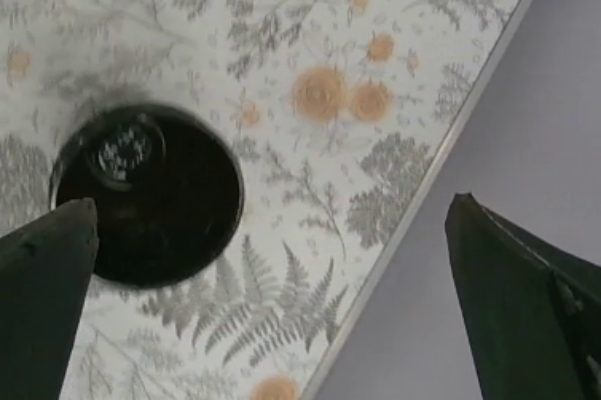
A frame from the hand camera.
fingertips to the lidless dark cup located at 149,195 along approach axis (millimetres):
96
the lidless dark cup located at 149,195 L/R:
left
